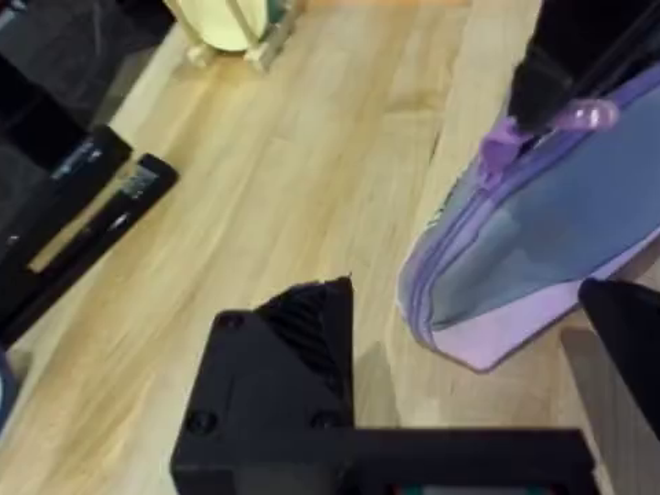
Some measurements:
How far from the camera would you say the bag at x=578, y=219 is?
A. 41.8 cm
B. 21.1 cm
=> B
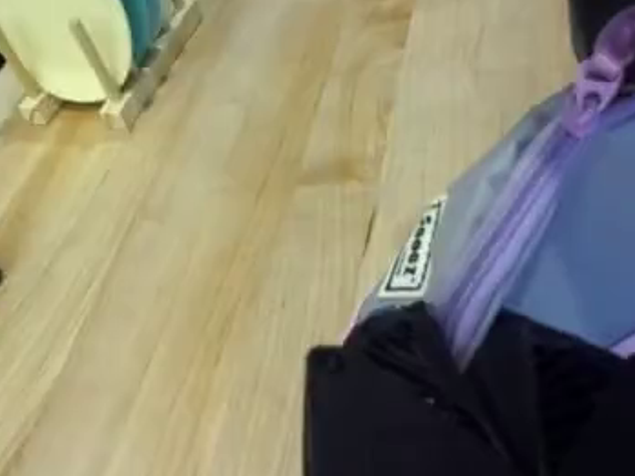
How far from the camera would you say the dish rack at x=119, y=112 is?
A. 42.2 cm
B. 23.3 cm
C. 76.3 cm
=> A
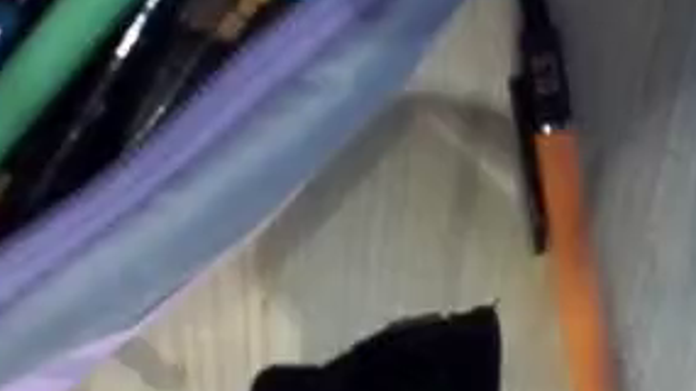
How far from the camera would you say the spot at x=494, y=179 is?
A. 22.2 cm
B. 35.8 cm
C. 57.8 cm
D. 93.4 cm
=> A
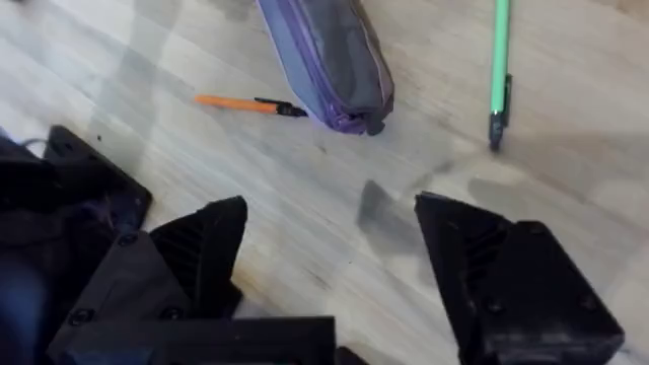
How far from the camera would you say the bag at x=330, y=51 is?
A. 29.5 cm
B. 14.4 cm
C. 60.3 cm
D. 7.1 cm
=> A
